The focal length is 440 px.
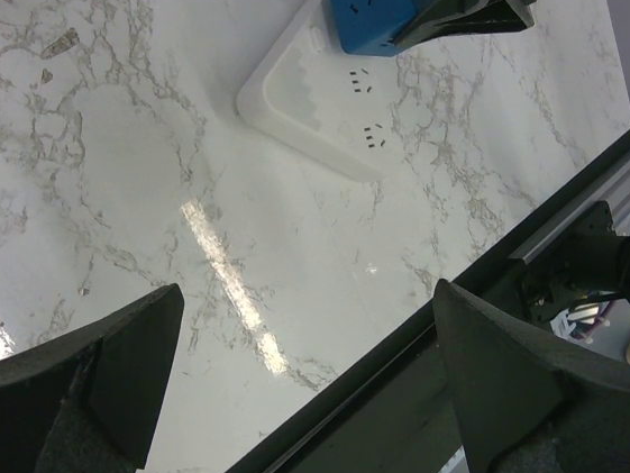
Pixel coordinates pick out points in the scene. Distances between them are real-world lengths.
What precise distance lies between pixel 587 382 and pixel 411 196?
34.1 cm

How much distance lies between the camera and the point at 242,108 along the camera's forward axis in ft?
1.019

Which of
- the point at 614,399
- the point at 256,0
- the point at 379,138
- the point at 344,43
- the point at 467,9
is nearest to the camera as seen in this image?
the point at 614,399

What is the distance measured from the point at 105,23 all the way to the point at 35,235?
136 mm

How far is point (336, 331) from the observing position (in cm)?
36.2

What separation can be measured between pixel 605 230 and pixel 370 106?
39.8 centimetres

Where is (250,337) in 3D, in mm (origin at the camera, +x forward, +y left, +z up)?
(323, 47, -74)

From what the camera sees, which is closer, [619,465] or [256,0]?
[619,465]

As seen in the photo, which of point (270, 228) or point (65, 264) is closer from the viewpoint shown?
point (65, 264)

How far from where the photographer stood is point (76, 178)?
0.263m

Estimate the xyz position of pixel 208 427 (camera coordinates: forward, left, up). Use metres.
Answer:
(0.307, 0.075, -0.134)

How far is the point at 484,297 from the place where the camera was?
45.1 centimetres

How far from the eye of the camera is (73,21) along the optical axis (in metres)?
0.260

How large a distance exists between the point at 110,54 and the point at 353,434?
336 millimetres

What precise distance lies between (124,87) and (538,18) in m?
0.458

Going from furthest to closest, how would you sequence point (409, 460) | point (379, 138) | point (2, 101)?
point (409, 460), point (379, 138), point (2, 101)

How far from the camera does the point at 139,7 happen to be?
279 millimetres

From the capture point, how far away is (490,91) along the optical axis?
1.488ft

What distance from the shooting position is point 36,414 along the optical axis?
0.230 ft

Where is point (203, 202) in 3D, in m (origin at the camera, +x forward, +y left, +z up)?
(0.303, 0.077, 0.023)

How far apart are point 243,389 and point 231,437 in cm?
3.5

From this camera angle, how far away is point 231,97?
0.312 metres

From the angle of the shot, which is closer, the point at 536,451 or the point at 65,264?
the point at 536,451
